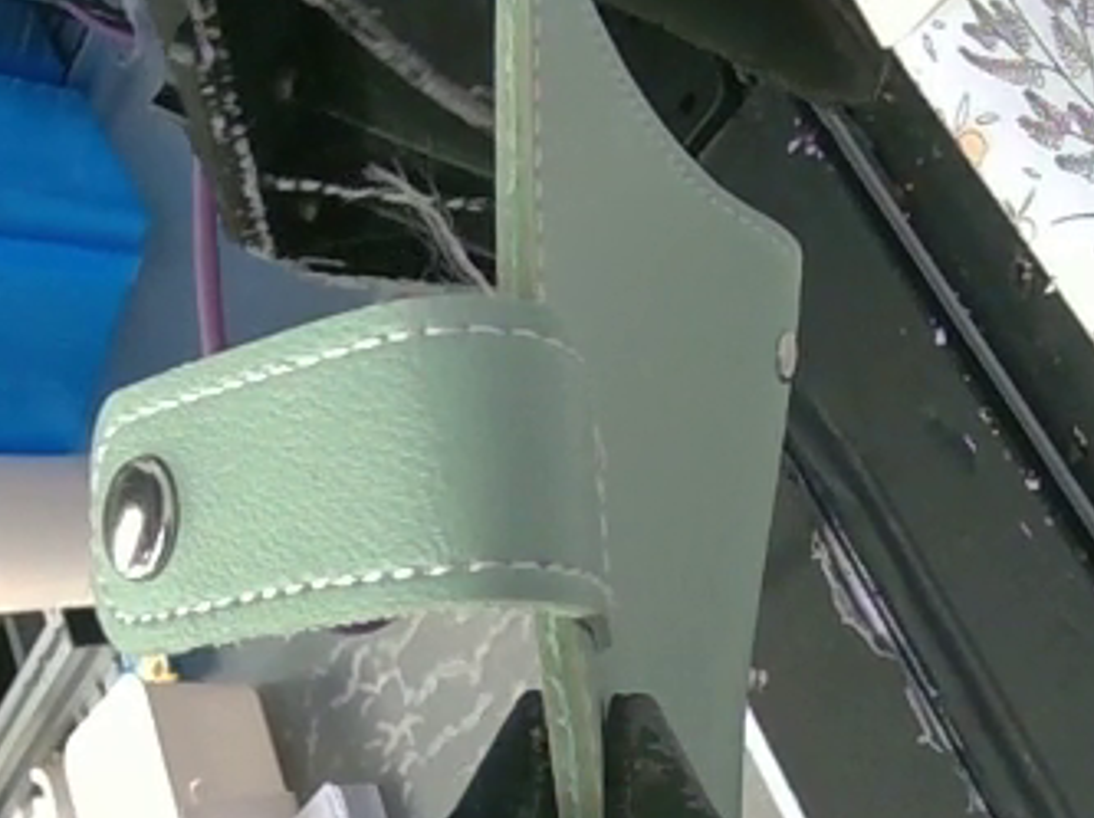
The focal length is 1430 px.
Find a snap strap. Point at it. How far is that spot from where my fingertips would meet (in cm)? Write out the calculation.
Where the fingertips would meet: at (590, 714), depth: about 14.9 cm
Snap strap: at (343, 474), depth: about 9.8 cm
Forward = object depth - fingertip depth = 9.8 - 14.9 = -5.1 cm
Right of the fingertips: about -1.7 cm
Down from the fingertips: about -2.3 cm
Straight-line distance = sqrt(forward^2 + right^2 + down^2) = sqrt((-5.1)^2 + (-1.7)^2 + (-2.3)^2) = 5.8 cm
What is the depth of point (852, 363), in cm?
41.5
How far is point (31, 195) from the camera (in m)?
0.685
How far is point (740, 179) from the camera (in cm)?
44.3
